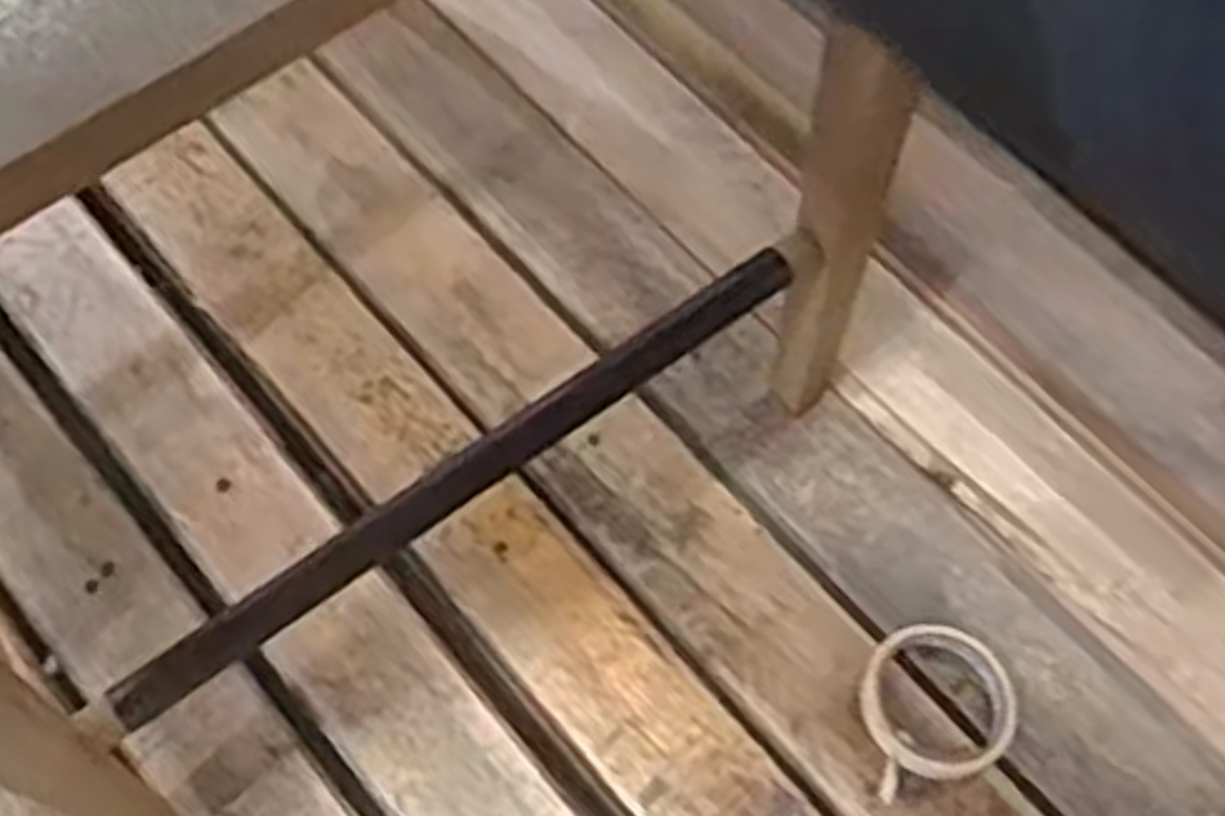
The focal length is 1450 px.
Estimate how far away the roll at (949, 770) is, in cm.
86.0
